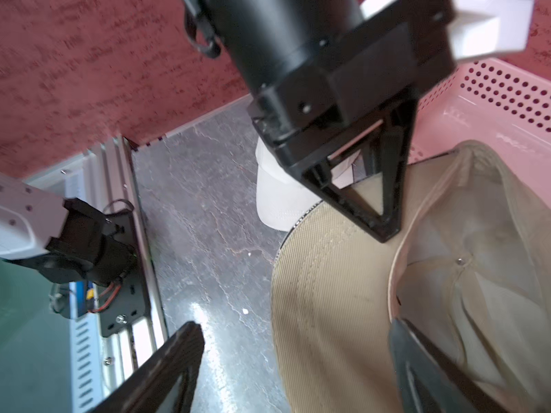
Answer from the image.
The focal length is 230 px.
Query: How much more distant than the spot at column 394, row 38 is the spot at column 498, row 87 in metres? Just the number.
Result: 0.332
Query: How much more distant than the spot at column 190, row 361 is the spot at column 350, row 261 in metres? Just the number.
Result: 0.047
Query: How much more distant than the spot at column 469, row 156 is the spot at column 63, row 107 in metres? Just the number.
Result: 0.353
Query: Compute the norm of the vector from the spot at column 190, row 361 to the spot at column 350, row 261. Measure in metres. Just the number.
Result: 0.093
